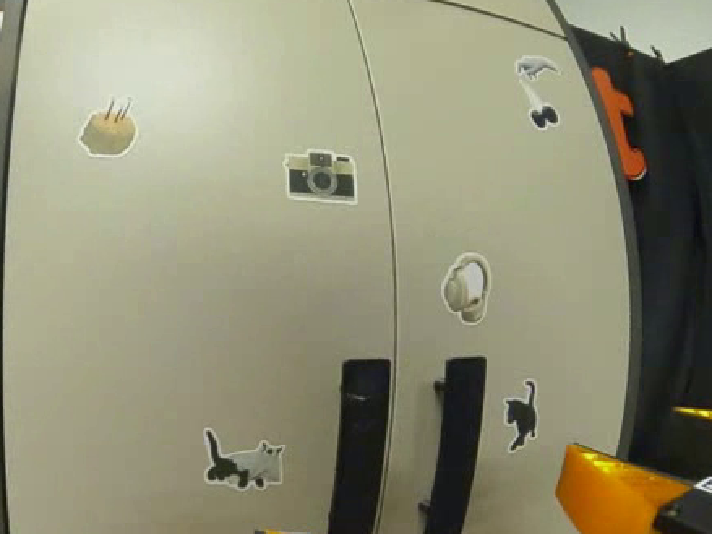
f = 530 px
sensor-to-spot at (352, 98) distance ... 364 millimetres
depth to the spot at (38, 159) ... 269 millimetres
farther from camera (the spot at (46, 226) vs the spot at (463, 182)) ... The spot at (463, 182)
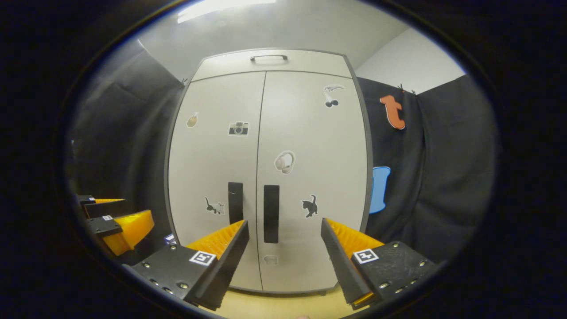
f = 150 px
sensor-to-spot at (183, 214) distance ... 276 millimetres
depth to the spot at (262, 152) ... 291 millimetres
